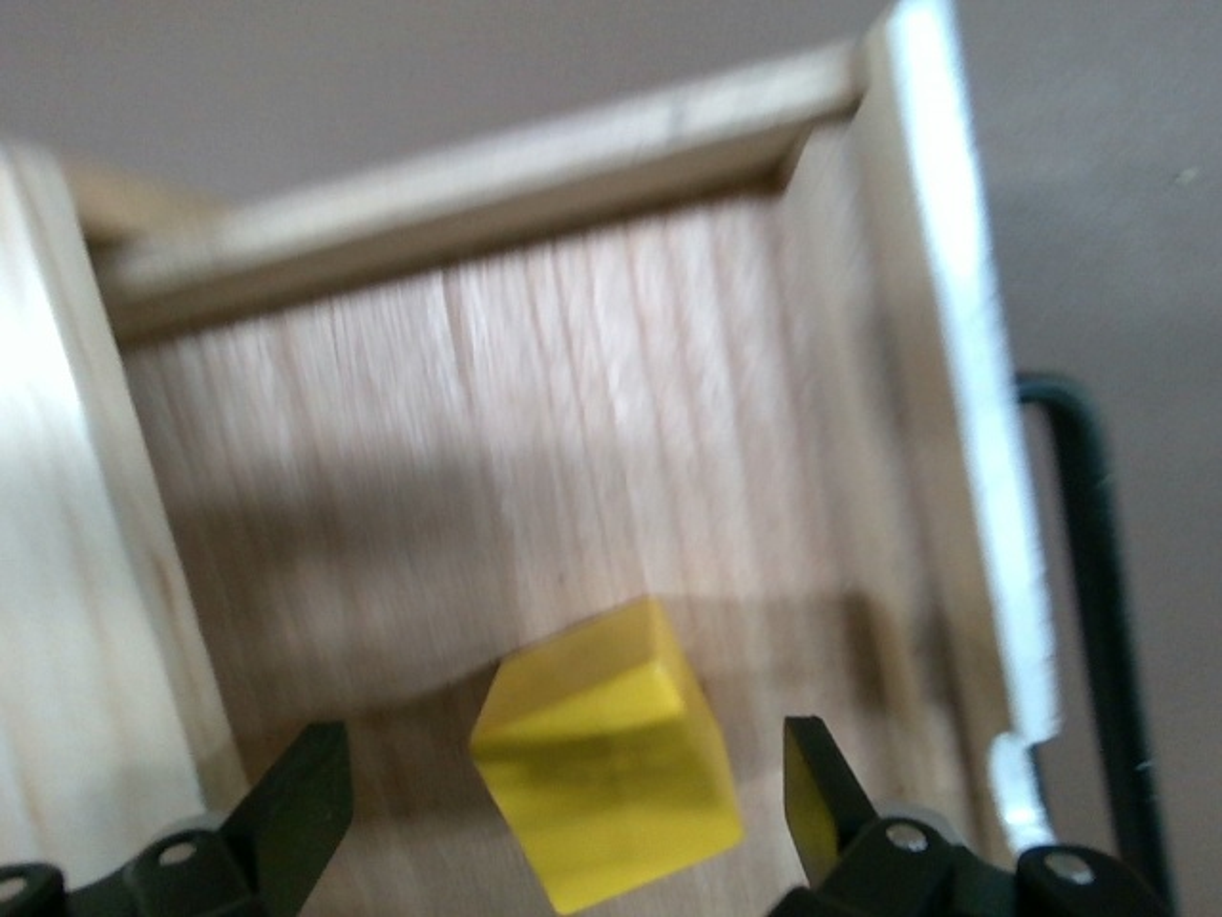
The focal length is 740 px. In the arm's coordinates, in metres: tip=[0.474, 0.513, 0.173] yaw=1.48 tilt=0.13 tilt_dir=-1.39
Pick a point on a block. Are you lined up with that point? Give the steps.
Block: pixel (596, 740)
Spot straight below the gripper: (567, 729)
Gap right in the picture ≈ 0.006 m
Gap up in the picture ≈ -0.002 m
Picture right, in the arm's axes = (cos(yaw), sin(yaw)) = (cos(1.48), sin(1.48)) = (0.091, 0.996)
Picture up, in the arm's axes = (-sin(yaw), cos(yaw)) = (-0.996, 0.091)
Move = gap right × picture right + gap up × picture up = 0.006 × (0.091, 0.996) + (-0.002) × (-0.996, 0.091) = (0.003, 0.006) m
Target = tip + move = (0.474, 0.513) + (0.003, 0.006) = (0.477, 0.519) m
Distance to move = √(0.003² + 0.006²) = 0.007 m
Lined up (within 0.02 m)? 0.007 < 0.02, so yes
